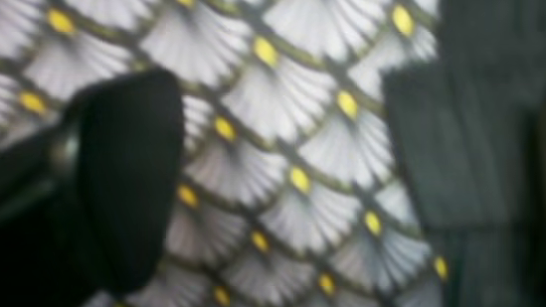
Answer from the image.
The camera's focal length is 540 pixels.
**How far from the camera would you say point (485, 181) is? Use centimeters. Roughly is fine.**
15 centimeters.

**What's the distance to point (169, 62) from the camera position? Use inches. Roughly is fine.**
It's roughly 6 inches from the lens.

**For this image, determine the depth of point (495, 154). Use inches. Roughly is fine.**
I'd estimate 6 inches.

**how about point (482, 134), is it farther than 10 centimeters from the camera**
Yes.

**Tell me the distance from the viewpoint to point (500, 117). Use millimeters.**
It's about 145 millimeters away.

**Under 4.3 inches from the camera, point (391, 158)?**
No.

